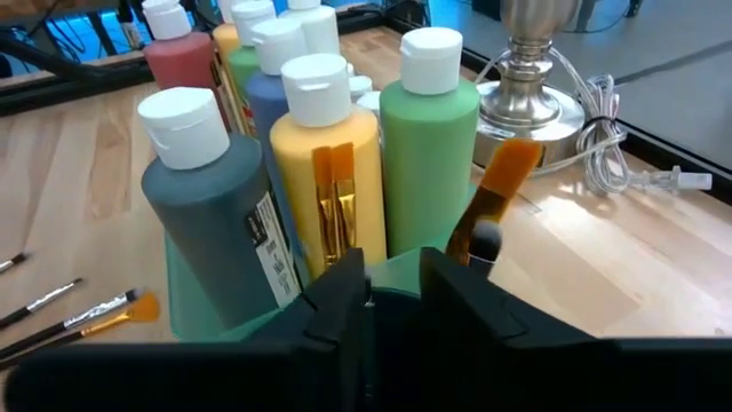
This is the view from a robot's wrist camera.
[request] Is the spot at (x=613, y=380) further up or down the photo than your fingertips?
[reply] The spot at (x=613, y=380) is further down in the photo.
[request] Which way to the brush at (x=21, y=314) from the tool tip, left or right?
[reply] That's left.
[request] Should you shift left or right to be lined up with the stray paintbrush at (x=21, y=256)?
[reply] Left, I think.
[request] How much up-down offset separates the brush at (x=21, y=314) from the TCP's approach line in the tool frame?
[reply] Shift 0.116 m down to line up.
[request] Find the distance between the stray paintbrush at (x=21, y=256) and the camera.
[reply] The camera is 0.314 m from the stray paintbrush at (x=21, y=256).
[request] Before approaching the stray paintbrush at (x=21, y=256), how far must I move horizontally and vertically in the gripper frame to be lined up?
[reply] Aligning the claw with the stray paintbrush at (x=21, y=256) in the tool frame takes 0.305 m left and 0.098 m down.
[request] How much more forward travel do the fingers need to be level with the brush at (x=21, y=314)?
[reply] Approximately 0.128 m.
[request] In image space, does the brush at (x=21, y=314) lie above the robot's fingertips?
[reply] No.
